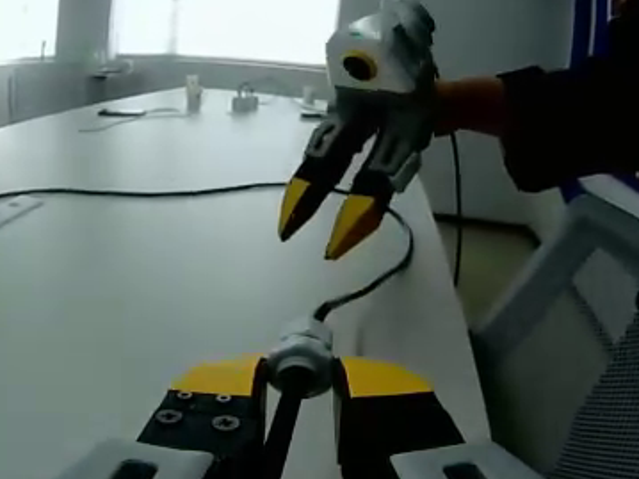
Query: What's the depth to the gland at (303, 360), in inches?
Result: about 4.7in
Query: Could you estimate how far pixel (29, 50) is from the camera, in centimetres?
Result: about 234.7cm
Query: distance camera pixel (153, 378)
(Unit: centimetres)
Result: about 24.4cm
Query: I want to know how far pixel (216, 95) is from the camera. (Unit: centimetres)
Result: about 167.3cm
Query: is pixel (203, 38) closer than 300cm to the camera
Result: yes
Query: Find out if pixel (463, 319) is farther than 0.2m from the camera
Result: yes
